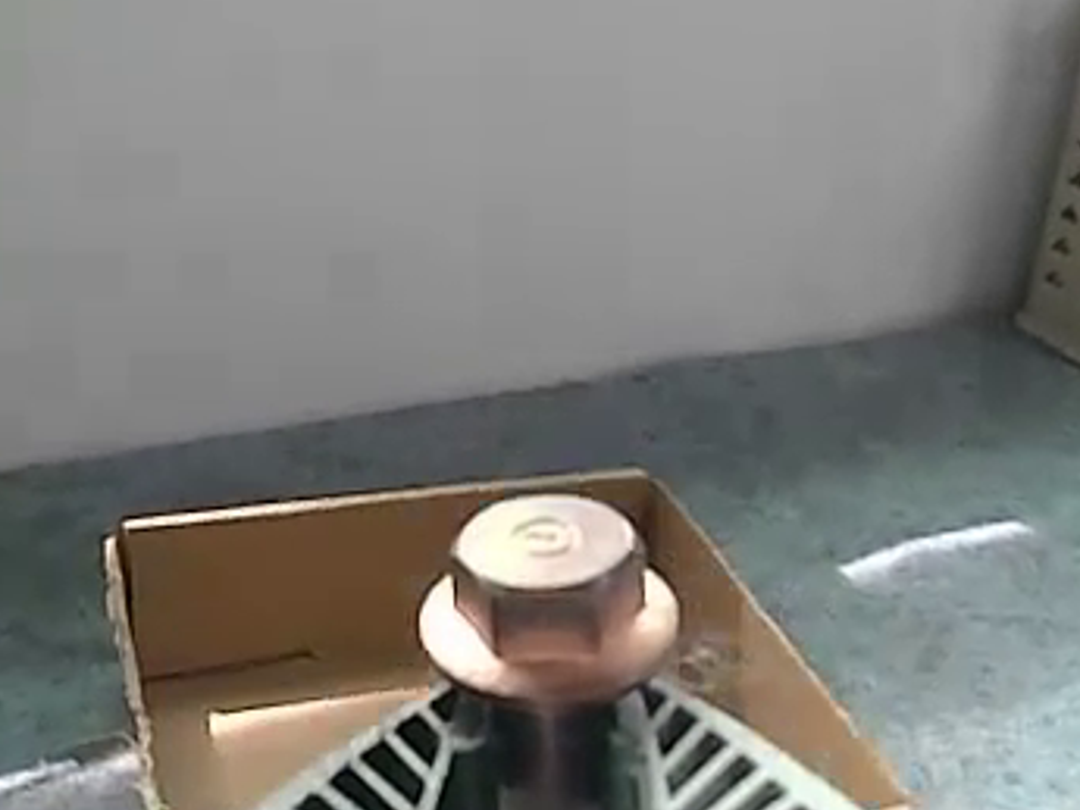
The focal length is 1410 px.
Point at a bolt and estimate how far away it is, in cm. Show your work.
Location: (549, 564)
Opposite edges: (452, 578), (643, 578)
Size in the image = 643 - 452 = 191 px
True size ~ 1.6 cm
Distance from the camera = focal length * true size / size in the image = 1410 * 1.6 / 191 = 11.8 cm
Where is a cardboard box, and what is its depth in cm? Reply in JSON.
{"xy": [261, 617], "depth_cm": 39.3}
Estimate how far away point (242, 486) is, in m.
0.489
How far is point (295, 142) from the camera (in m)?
0.472
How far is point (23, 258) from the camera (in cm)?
45.0
